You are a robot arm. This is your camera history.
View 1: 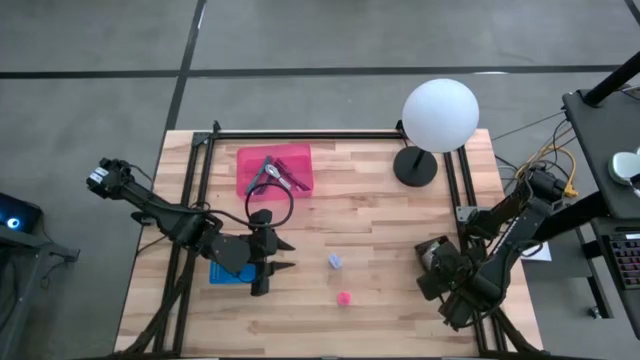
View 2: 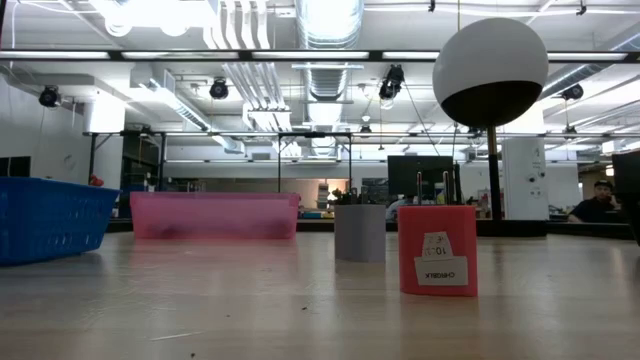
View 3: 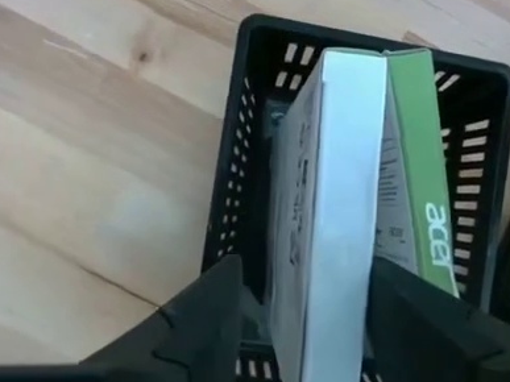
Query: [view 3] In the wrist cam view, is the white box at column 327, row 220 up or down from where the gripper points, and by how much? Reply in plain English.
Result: In the tool frame, the up-or-down offset from the tool line to the white box at column 327, row 220 is 1.9 cm up.
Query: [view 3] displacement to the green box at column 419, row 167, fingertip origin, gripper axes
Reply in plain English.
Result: The TCP reaches the green box at column 419, row 167 after a tool-frame translation of 3.5 cm to the right, 2.1 cm up and 2.9 cm forward.
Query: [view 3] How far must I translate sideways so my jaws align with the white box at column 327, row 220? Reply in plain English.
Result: Compared with the fingertips, the white box at column 327, row 220 sits off to the side by 0.3 cm to the right.
